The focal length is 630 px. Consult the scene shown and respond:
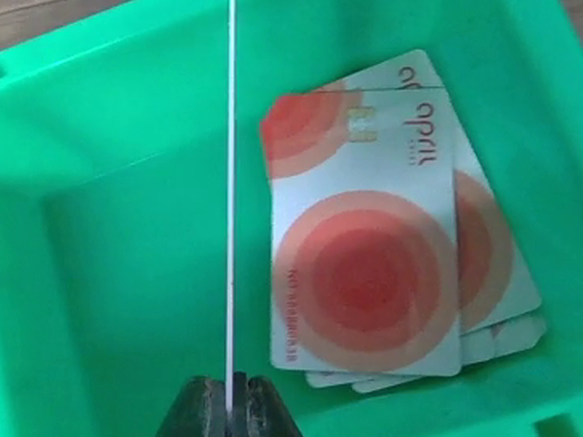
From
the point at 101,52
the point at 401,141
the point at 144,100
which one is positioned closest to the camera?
the point at 101,52

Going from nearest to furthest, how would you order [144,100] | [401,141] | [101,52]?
[101,52]
[144,100]
[401,141]

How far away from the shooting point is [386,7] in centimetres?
17.1

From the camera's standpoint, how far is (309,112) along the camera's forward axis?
0.200 meters

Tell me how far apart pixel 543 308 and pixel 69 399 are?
0.475 feet

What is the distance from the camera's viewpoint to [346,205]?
194 mm

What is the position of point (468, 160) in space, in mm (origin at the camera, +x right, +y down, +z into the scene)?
(52, -17, 194)

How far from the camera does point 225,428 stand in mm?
80

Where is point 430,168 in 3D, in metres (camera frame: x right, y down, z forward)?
(0.041, -0.015, 0.194)

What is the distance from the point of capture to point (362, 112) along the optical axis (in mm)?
198

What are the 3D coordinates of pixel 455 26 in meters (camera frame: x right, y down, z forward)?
(0.045, -0.053, 0.175)

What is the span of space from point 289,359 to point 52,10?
160 mm

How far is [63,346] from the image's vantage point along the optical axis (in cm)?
20.2

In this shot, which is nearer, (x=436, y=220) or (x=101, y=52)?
(x=101, y=52)

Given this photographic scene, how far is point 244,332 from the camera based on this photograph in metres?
0.204

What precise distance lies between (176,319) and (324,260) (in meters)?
0.054

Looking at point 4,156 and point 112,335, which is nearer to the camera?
point 4,156

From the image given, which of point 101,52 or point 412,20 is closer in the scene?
point 101,52

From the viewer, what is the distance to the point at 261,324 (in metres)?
0.204

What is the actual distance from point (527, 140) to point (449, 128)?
0.114 feet

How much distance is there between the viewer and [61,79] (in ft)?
0.489

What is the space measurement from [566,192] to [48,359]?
152 mm

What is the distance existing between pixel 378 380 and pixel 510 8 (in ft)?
0.350
